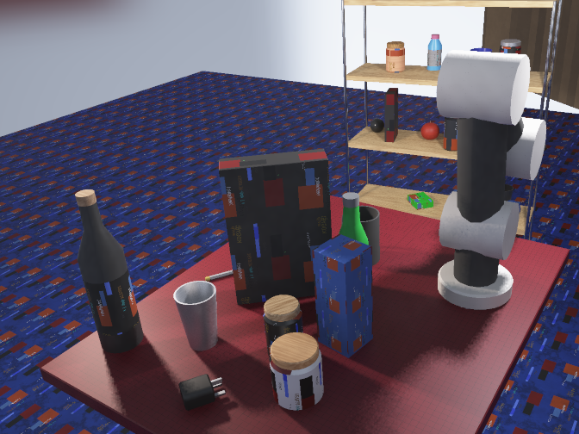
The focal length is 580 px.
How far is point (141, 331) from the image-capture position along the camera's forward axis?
3.602ft

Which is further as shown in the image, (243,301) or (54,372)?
(243,301)

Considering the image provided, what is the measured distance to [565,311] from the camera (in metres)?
2.482

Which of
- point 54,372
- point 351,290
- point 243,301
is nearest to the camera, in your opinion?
point 351,290

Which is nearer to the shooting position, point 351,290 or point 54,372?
point 351,290

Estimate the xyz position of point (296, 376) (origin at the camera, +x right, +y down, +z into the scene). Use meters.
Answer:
(0.011, 0.238, 0.871)

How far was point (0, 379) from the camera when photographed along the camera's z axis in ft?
7.869

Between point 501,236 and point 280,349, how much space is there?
440mm

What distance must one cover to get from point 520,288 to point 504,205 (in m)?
0.212

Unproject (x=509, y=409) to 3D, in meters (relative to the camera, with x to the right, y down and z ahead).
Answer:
(0.776, 0.679, 2.024)

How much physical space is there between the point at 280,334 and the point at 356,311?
13.3 centimetres

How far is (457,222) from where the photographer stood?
1.055 meters

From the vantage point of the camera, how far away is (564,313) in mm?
2472

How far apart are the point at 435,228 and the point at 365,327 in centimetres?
46.1

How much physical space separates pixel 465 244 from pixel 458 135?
21.3 cm

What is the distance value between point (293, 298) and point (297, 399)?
176 mm

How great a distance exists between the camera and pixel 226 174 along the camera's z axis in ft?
3.430

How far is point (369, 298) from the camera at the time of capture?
99.8cm

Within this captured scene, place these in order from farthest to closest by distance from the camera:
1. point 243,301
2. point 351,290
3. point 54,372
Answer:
point 243,301, point 54,372, point 351,290

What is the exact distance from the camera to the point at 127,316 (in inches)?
41.36

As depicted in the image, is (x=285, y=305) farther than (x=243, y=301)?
No

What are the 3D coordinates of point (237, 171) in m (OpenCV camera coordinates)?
(-0.092, -0.080, 1.045)

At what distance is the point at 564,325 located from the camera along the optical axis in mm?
2396
